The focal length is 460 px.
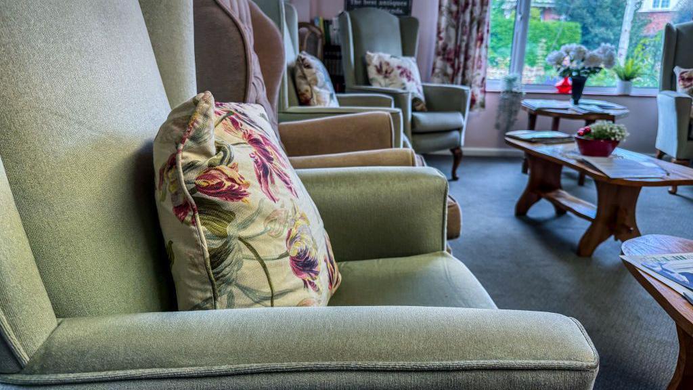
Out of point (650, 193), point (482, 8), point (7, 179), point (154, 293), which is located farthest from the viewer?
point (482, 8)

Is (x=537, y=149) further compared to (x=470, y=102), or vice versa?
(x=470, y=102)

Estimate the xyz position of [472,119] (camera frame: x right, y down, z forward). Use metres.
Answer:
(1.07, -0.64, 3.87)

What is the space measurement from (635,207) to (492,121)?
2072 millimetres

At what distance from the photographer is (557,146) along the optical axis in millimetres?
2250

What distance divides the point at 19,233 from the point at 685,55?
3747mm

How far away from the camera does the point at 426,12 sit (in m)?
3.72

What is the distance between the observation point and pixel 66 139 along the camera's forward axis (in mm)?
524

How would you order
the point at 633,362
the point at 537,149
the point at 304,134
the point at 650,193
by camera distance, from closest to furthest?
the point at 633,362 → the point at 304,134 → the point at 537,149 → the point at 650,193

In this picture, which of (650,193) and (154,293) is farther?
(650,193)

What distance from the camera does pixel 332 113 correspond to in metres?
1.94

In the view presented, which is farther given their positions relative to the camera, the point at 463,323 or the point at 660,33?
the point at 660,33

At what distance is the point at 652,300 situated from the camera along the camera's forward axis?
1.64 meters

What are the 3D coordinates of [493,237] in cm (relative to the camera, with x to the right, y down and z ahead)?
(70, 21, 219)

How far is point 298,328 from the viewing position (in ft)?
1.60

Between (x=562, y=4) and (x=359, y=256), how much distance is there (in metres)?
3.52

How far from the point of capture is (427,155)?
3.86m

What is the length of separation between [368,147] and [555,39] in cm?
288

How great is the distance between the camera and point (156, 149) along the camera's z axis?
0.60 meters

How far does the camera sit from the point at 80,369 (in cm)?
45

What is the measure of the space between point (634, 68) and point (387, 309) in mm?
3938

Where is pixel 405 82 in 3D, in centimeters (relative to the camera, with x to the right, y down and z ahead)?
(41, -79, 320)

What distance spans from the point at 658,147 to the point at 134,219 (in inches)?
130
